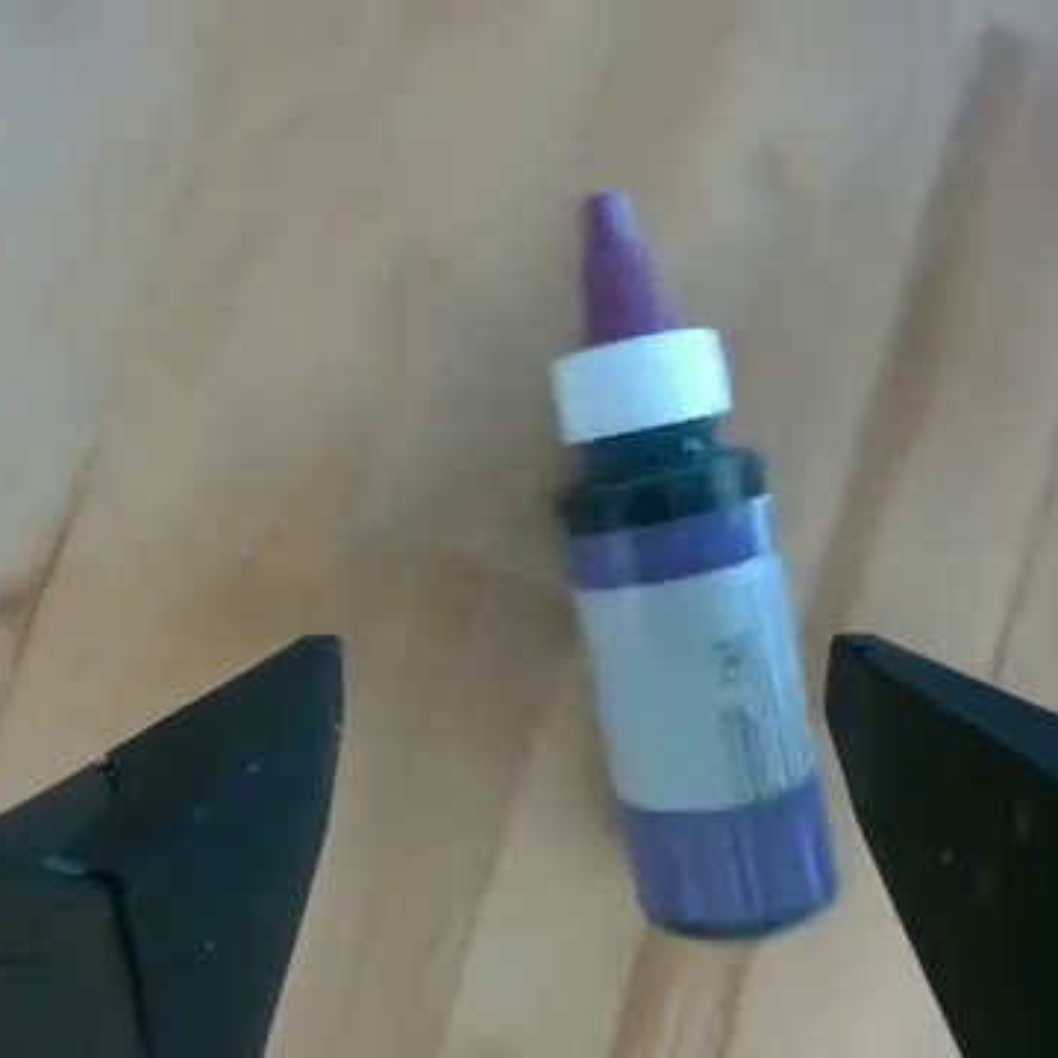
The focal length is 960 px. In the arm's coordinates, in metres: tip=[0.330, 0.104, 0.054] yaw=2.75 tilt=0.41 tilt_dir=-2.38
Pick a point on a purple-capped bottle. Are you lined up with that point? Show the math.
Purple-capped bottle: at (683, 601)
Where the gripper would land: (515, 635)
Gap right in the picture ≈ 0.022 m
Gap up in the picture ≈ 0.008 m
Picture right, in the arm's axes = (cos(yaw), sin(yaw)) = (cos(2.75), sin(2.75)) = (-0.924, 0.382)
Picture up, in the arm's axes = (-sin(yaw), cos(yaw)) = (-0.382, -0.924)
Move = gap right * picture right + gap up * picture up = 0.022 * (-0.924, 0.382) + 0.008 * (-0.382, -0.924) = (-0.023, 0.001) m
Target = tip + move = (0.330, 0.104) + (-0.023, 0.001) = (0.307, 0.105) m
Length of the move = sqrt((-0.023)^2 + 0.001^2) = 0.023 m
Lined up (within 0.02 m)? 0.023 >= 0.02, so no
